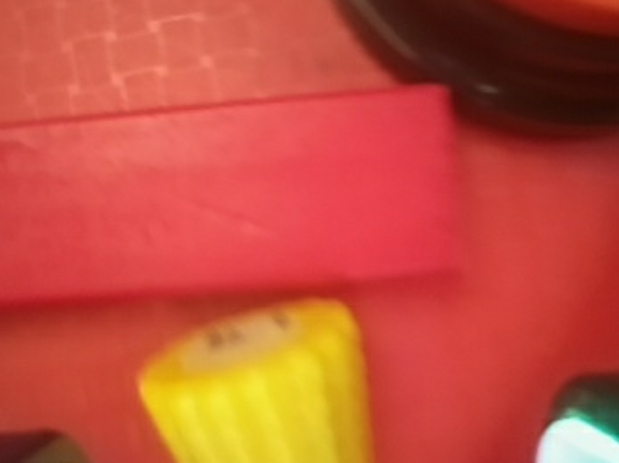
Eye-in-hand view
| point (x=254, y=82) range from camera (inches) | 4 |
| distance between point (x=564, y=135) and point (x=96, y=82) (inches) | 3 |
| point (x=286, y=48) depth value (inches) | 4 |
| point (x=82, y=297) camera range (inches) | 3 |
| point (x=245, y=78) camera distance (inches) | 4 |
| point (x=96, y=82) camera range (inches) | 4 |
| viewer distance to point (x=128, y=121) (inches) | 3 |
